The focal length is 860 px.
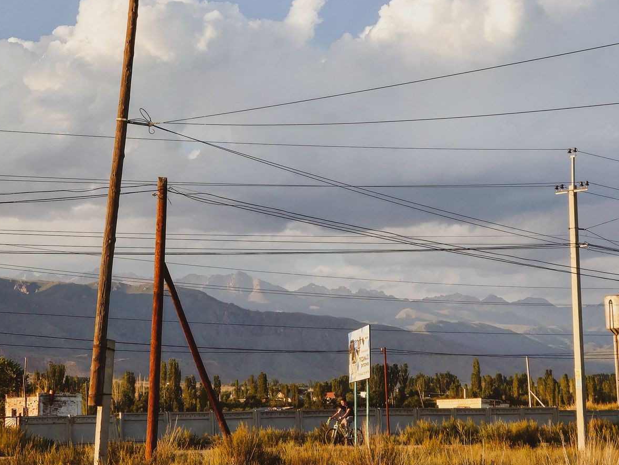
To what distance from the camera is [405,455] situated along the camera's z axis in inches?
740

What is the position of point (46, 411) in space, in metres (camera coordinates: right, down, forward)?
(-19.90, 13.51, 64.69)

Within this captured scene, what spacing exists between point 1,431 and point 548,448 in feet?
55.6

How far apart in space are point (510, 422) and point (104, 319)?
34572mm

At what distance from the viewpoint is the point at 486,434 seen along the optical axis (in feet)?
116

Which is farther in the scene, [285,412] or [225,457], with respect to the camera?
[285,412]

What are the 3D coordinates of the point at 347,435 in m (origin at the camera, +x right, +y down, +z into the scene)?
(1.30, 7.15, 30.84)

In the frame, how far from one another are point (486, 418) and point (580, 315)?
1694 centimetres

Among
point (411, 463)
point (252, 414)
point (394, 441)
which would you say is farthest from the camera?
point (252, 414)

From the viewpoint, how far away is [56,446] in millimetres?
26144

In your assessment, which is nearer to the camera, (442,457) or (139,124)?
(442,457)

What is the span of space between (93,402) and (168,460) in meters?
2.63

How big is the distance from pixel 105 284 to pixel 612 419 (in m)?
36.4

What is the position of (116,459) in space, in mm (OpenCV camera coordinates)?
(-4740, 5543, 21056)

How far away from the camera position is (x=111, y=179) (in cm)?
2428

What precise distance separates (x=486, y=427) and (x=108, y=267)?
2248 cm

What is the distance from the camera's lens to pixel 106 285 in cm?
2278

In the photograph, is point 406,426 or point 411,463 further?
point 406,426

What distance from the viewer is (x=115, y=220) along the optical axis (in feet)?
78.4

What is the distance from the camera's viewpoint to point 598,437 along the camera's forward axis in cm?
3417

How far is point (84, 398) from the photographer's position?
71786 mm

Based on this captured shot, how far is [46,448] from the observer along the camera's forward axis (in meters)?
26.2

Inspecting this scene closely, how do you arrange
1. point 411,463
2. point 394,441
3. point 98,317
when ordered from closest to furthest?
point 411,463
point 98,317
point 394,441
